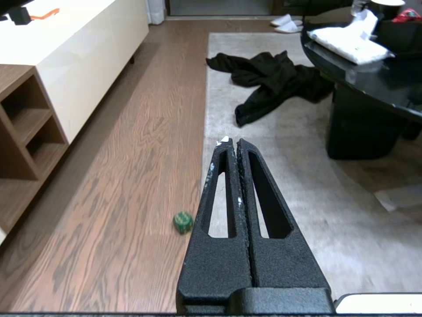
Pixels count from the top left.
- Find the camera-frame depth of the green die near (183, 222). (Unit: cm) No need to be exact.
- 84 cm
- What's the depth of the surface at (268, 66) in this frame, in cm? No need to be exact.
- 149 cm
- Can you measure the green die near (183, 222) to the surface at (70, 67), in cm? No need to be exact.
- 64 cm
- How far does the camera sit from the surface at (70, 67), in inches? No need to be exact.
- 38 in
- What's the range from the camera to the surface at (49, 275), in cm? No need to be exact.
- 77 cm
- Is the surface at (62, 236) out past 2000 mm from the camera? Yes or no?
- no
